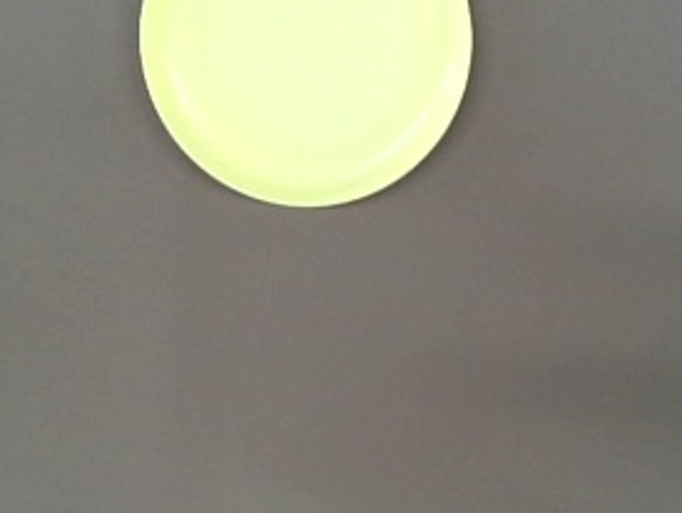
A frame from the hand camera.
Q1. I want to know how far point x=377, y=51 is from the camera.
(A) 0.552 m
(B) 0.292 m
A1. A

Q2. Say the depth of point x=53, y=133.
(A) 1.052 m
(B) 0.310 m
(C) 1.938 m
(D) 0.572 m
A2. D

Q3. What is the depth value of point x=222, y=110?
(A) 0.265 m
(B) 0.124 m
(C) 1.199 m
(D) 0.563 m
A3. D

